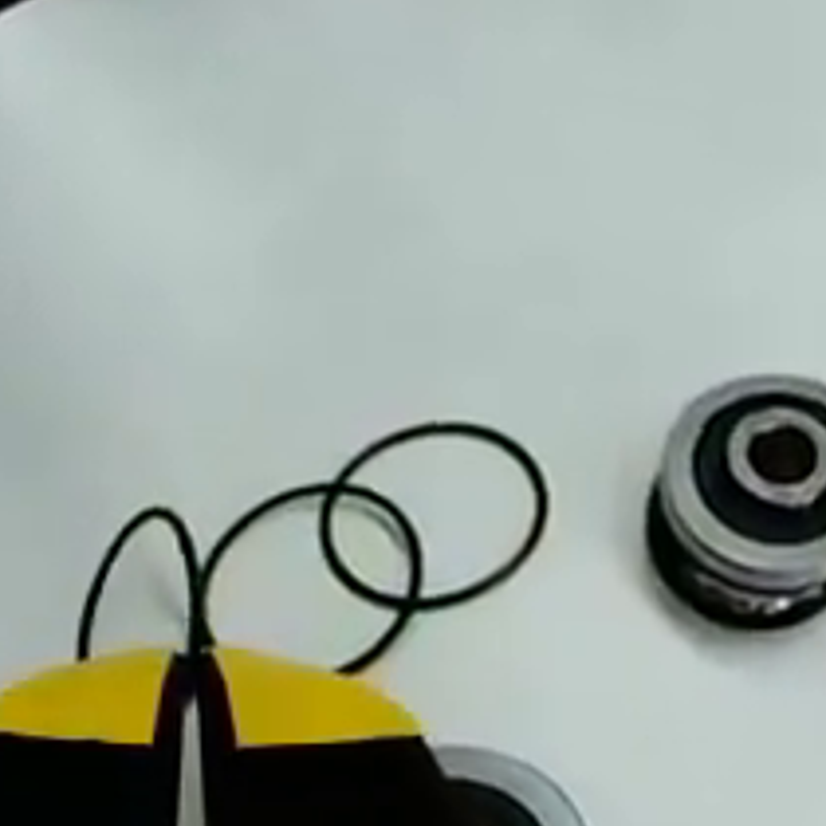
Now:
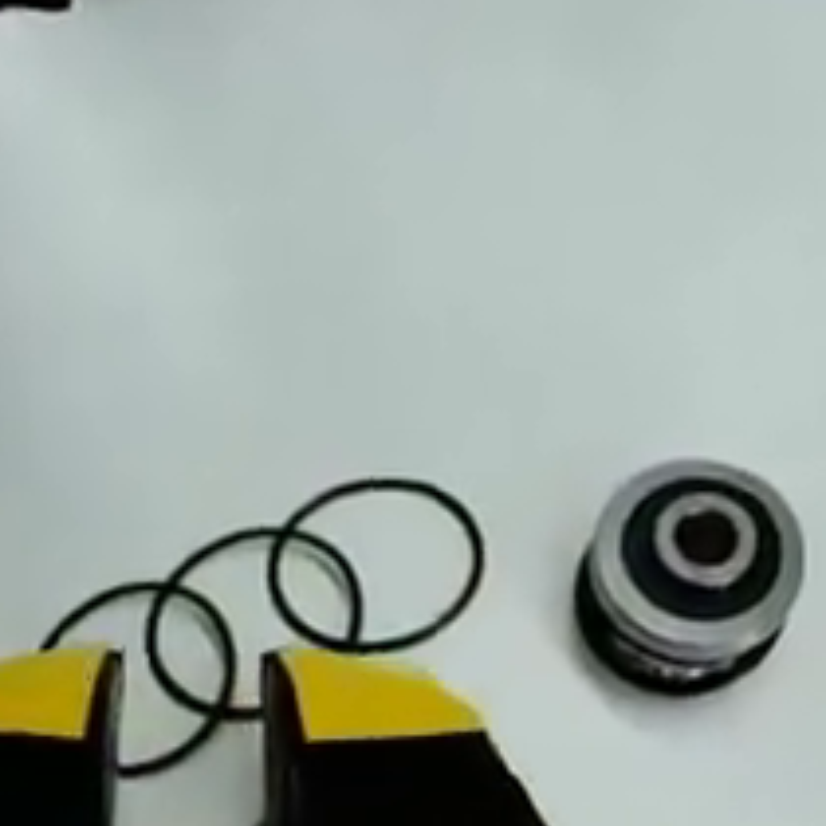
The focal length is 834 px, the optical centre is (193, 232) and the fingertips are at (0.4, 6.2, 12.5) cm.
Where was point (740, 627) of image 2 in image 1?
[825, 549]
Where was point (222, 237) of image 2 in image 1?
[250, 197]
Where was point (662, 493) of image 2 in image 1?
[731, 411]
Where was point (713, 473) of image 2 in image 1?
[783, 387]
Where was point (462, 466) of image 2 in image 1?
[514, 403]
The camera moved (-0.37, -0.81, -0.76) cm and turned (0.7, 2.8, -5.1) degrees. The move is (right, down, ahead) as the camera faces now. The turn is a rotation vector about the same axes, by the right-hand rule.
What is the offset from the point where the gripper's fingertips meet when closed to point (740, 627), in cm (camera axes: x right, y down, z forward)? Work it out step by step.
Match in image 1: (825, 549)
Lens distortion: too large to triangulate
Depth by eye ~ 10.5 cm
Right of the camera ~ 9.1 cm
Down from the camera ~ 6.6 cm
From the fingertips = (right, down, depth) - fingertips = (9.1, 6.6, 10.5) - (0.4, 6.2, 12.5) = (8.7, 0.4, -2.0) cm
Between the fingers? no
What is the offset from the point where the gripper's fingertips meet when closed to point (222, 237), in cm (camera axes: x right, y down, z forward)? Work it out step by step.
Match in image 1: (250, 197)
Lens distortion: small
Without the rotation = (250, 197) rotated by (-0.7, -2.8, 5.1) degrees = (212, 211)
Shift in y = 211 - 237 = -26 px
Pixels from centre = 211 - 232 = -21 px
Depth = (focal length * move down - pixels from centre * move ahead) / shift = (834 * (-0.81) - (-21) * (-0.76)) / (-26) = (-675.54 - 15.96) / (-26) = -691.5 / (-26) = 26.6 cm
Right of the camera = (x - centre x) * depth / focal length = (222 - 193) * 26.6 / 834 = 0.9 cm
Down from the camera = (y - centre y) * depth / focal length = (237 - 232) * 26.6 / 834 = 0.2 cm
From the fingertips = (right, down, depth) - fingertips = (0.9, 0.2, 26.6) - (0.4, 6.2, 12.5) = (0.5, -6.0, 14.1) cm
Between the fingers? no
